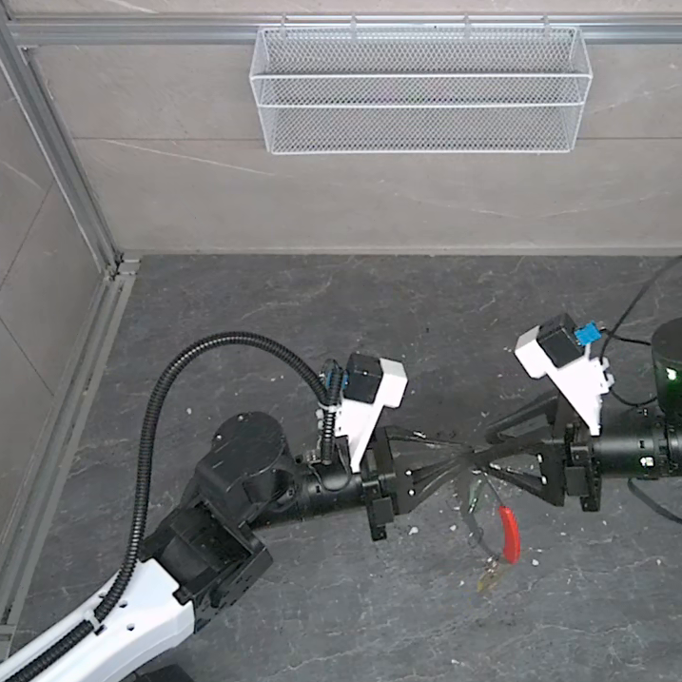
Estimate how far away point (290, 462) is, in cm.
55.0
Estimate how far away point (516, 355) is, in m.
0.546
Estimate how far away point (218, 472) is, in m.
0.514
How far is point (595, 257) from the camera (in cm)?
122.7
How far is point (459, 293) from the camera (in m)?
1.175
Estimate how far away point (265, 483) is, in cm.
52.6
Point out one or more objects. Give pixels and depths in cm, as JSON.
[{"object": "white wire mesh basket", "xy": [306, 81], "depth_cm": 91.9}]
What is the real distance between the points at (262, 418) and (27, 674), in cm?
22.3
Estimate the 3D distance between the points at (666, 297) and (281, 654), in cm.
80.8
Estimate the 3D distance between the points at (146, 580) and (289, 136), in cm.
64.1
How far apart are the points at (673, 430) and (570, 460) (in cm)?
8.2
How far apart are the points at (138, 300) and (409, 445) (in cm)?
75.0
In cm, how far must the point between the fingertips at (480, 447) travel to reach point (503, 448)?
4.3
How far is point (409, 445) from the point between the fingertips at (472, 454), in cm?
6.3
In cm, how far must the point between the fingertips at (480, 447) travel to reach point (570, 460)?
9.9
